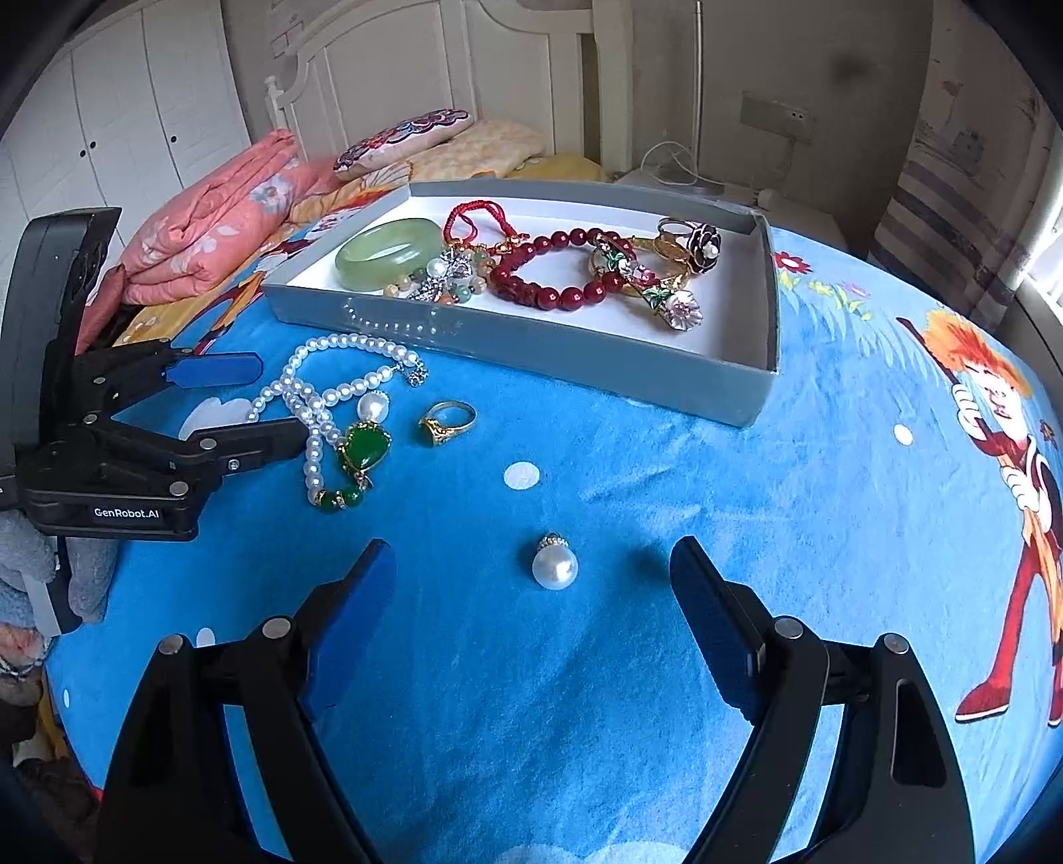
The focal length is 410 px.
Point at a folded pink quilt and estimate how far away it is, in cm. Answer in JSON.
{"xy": [220, 213], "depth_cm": 67.4}
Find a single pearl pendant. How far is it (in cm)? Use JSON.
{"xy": [555, 569], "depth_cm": 11.4}
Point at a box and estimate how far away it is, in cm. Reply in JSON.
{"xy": [598, 373], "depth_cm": 15.8}
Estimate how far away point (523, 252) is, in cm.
22.7
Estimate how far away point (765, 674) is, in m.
0.060
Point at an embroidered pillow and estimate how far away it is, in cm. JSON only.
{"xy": [406, 140], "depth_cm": 70.6}
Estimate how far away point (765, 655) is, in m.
0.064
